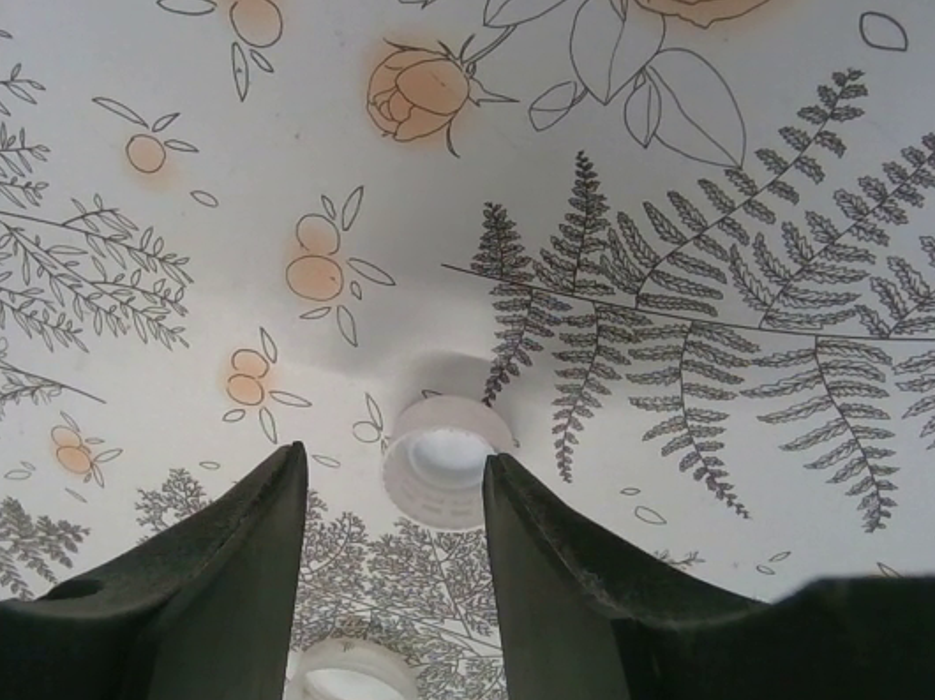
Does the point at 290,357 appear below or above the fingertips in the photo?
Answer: above
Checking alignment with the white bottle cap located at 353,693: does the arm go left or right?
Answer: left
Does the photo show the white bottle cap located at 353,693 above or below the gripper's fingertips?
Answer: below
